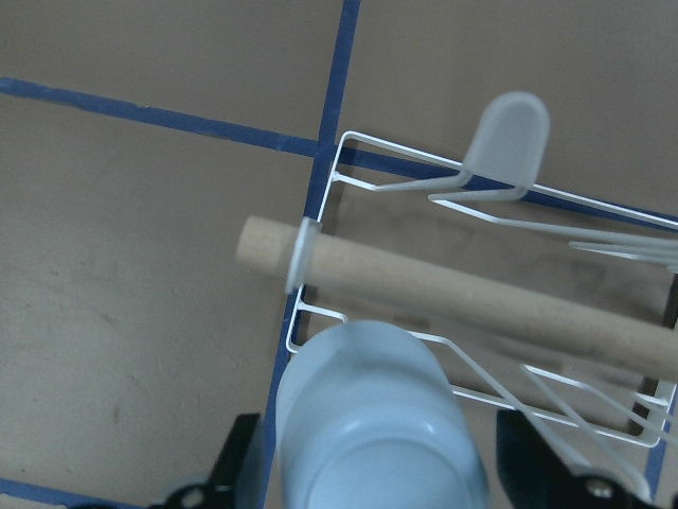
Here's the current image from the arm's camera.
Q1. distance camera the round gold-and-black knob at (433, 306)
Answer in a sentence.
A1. I can't tell, because I don't see any round gold-and-black knob.

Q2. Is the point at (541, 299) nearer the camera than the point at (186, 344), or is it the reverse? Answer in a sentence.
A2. The point at (541, 299) is nearer the lens.

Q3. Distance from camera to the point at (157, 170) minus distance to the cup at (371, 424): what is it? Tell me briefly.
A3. By about 15.1 centimeters.

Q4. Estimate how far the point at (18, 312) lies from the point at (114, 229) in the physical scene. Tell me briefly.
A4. ~7.7 centimeters

